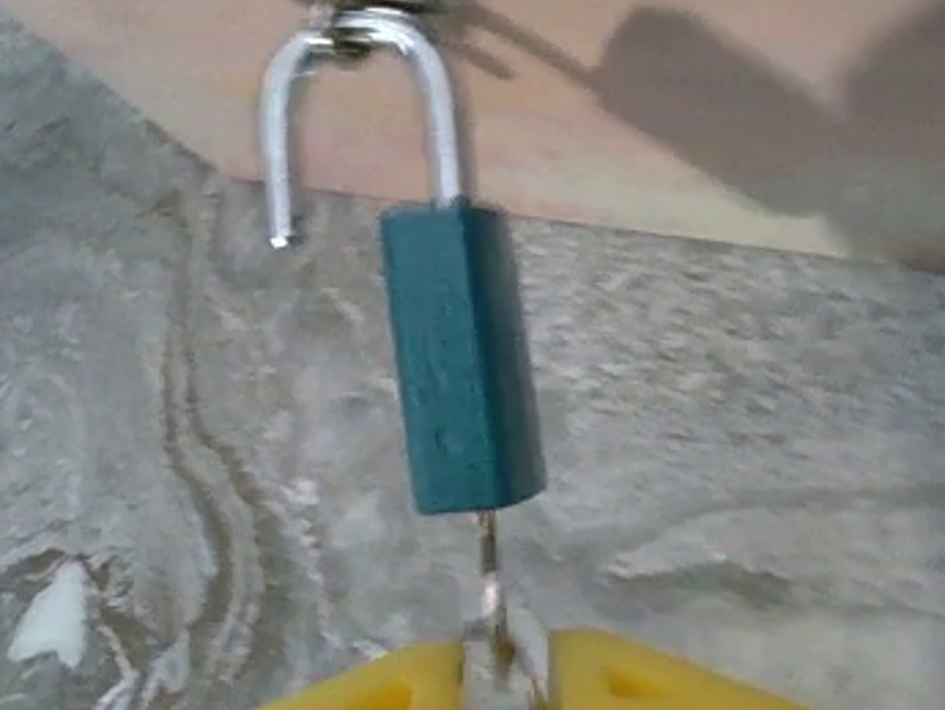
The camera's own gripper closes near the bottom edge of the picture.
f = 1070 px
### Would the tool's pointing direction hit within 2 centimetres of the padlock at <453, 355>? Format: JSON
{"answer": false}

